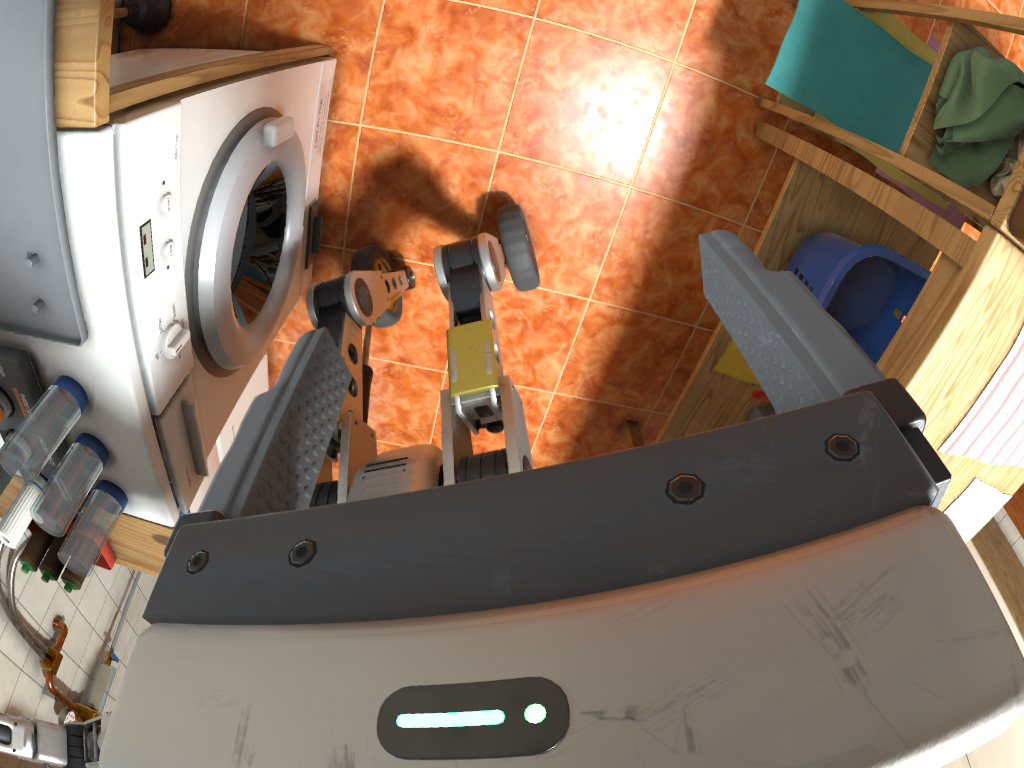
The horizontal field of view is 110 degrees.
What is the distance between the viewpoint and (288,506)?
113 millimetres

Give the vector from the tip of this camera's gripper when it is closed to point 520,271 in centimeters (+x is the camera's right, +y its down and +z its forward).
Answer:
(1.8, -22.5, 99.9)

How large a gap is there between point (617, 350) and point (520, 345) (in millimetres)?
285

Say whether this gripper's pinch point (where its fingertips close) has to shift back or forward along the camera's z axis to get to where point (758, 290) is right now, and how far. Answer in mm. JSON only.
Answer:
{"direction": "back", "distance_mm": 43}

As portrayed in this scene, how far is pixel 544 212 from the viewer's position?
4.187 ft

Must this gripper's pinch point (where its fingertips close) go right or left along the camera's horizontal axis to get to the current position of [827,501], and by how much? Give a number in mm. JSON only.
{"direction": "right", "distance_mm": 35}

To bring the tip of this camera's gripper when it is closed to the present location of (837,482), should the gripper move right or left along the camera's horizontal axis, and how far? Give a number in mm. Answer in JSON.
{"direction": "right", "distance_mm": 37}

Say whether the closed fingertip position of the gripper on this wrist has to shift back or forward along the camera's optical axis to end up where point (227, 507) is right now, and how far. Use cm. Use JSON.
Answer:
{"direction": "back", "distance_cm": 5.4}

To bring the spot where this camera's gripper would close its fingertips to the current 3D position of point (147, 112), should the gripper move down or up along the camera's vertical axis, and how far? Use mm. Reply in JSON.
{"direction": "up", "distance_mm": 262}

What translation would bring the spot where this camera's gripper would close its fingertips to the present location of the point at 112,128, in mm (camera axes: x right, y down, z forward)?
(-384, -223, 216)

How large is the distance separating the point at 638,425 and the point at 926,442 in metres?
1.664

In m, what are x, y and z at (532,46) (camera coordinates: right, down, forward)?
(0.046, -0.755, 1.024)

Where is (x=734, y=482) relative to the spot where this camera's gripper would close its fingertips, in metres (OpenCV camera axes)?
(0.026, 0.034, -0.094)

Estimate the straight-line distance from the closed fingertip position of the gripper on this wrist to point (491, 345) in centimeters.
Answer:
58.7

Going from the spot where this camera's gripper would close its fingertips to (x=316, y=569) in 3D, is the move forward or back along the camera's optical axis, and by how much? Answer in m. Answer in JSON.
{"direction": "back", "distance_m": 0.088}

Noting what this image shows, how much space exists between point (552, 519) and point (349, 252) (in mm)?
1387

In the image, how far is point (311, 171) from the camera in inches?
43.11

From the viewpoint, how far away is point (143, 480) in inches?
24.61

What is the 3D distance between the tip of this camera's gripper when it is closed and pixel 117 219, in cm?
51.2

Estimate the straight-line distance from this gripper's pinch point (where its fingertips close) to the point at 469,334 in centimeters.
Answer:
60.8
